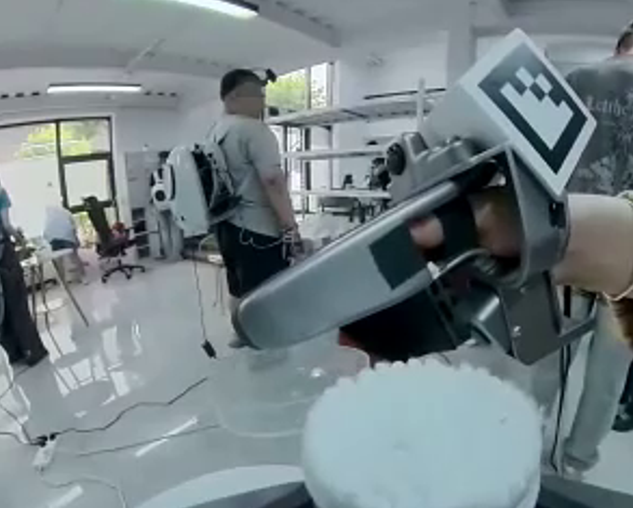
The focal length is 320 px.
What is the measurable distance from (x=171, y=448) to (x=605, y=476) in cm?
197.3

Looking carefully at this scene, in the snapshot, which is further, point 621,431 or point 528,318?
point 621,431

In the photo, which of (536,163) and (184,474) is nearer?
(536,163)

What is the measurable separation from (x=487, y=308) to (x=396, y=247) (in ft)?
0.198

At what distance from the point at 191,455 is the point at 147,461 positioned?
206 millimetres

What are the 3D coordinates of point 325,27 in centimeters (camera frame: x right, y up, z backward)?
(-2.4, 251.3, -345.0)

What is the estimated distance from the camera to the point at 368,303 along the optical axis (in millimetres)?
131

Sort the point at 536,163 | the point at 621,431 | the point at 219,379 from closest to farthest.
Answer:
the point at 536,163 → the point at 621,431 → the point at 219,379

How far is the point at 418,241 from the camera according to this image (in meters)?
0.134

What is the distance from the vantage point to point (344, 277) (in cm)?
13.0

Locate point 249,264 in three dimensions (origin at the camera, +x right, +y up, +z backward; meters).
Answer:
(-0.372, -0.056, -1.875)

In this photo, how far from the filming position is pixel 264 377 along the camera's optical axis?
1.914 m

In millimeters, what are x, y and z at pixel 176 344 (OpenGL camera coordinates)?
(-1094, -651, -2463)

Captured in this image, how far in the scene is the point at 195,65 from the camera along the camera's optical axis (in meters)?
4.390

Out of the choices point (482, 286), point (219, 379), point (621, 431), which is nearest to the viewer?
point (482, 286)

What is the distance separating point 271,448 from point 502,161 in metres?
1.526

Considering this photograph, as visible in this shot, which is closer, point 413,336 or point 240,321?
point 240,321

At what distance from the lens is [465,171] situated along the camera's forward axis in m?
0.132

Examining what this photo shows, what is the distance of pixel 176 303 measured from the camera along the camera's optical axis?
342.7cm

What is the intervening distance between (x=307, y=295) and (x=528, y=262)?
0.313 feet

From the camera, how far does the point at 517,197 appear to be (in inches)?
4.69

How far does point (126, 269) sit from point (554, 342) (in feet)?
18.669

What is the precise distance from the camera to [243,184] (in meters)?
1.747
